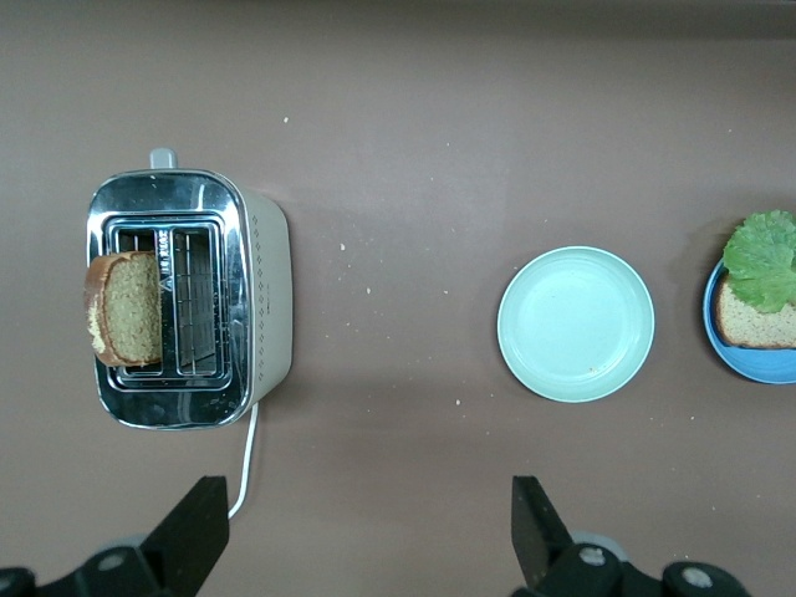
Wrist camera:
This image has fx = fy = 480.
is the slice on the right of the claw?
=> No.
what side of the gripper is the toaster on, horizontally speaking, in this image?
=> left
Does 40 centimetres of forward motion undershoot the toaster, in terms of where the gripper's fingertips end up?
=> No.
